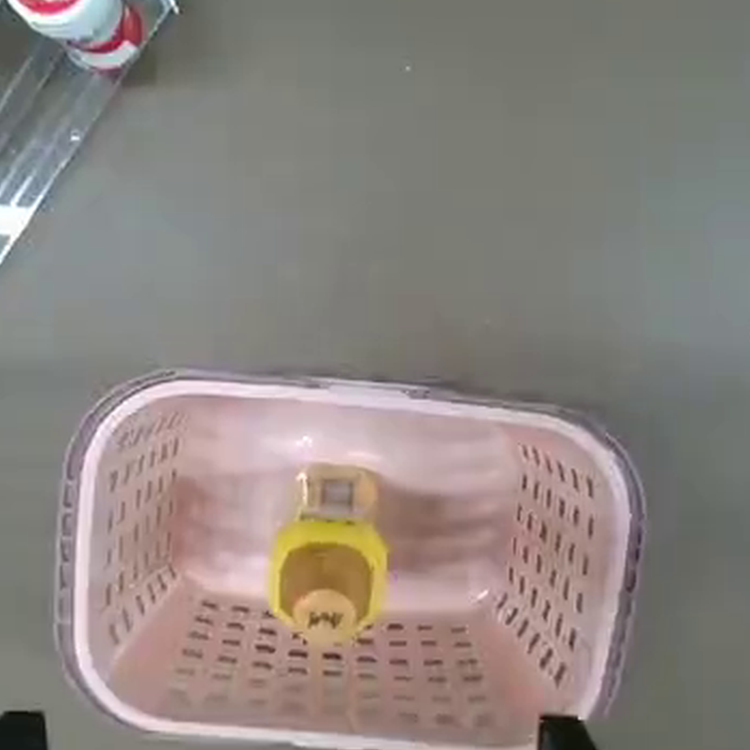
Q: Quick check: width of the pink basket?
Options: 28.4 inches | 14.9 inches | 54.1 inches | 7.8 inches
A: 7.8 inches
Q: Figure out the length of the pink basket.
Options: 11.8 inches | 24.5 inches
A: 11.8 inches
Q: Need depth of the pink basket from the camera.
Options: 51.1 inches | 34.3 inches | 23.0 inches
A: 23.0 inches
